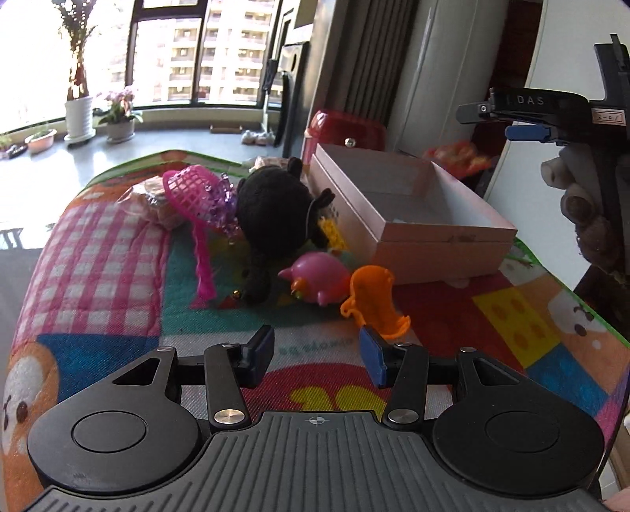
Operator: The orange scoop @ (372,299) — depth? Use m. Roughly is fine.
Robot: 0.20 m
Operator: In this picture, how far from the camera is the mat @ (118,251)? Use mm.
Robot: 219 mm
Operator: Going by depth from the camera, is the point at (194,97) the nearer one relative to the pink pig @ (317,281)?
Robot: No
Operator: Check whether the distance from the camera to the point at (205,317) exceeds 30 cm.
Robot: No
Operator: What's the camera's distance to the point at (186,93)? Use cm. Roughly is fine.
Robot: 232 cm
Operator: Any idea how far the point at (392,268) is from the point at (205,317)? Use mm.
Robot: 154 mm
